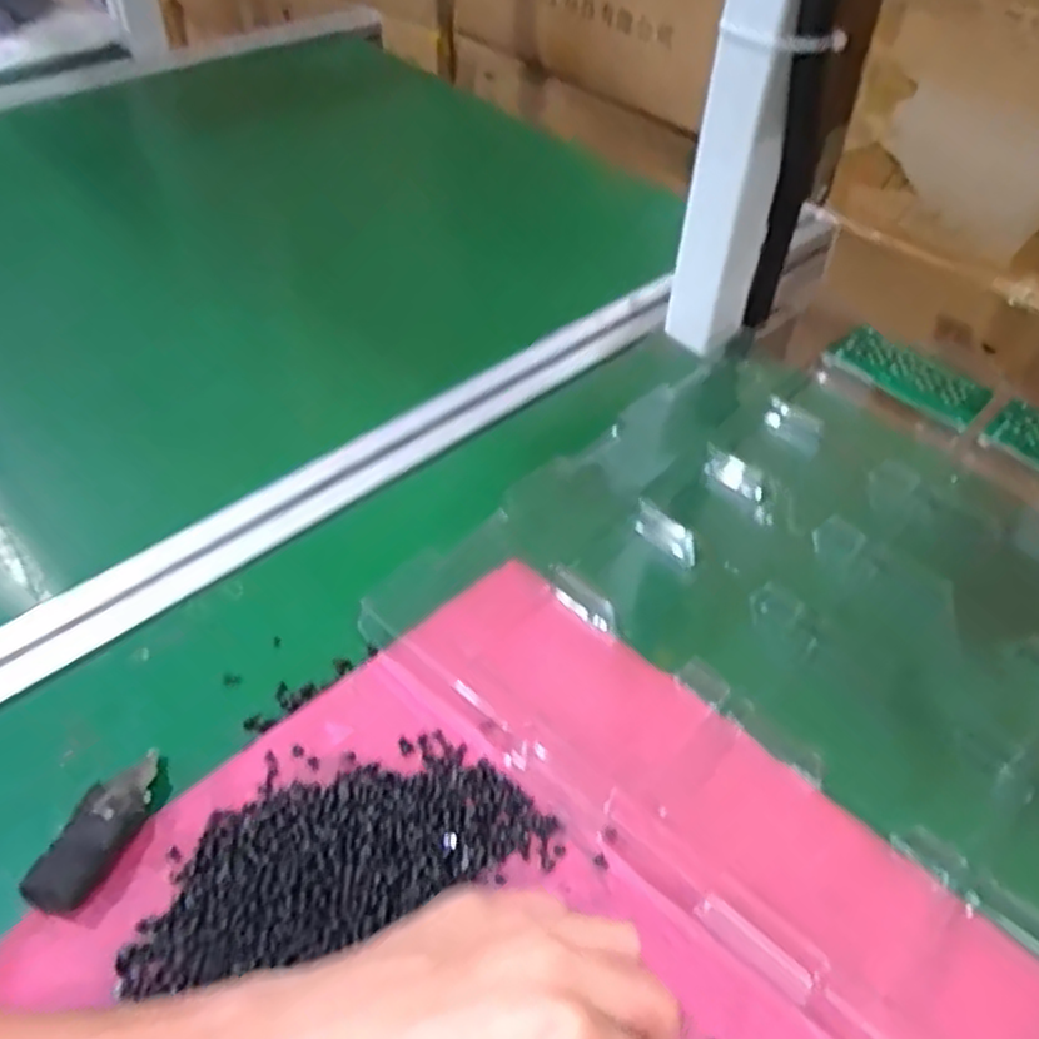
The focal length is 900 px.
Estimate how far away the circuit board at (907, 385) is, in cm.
62.1
